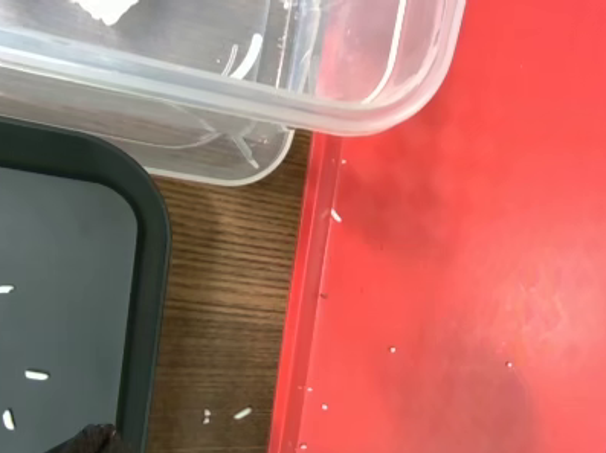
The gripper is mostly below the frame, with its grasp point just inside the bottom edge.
Q1. Looking at the fingertips, which is closer: the red tray @ (x=551, y=260) or the black tray @ (x=19, y=290)?
A1. The black tray.

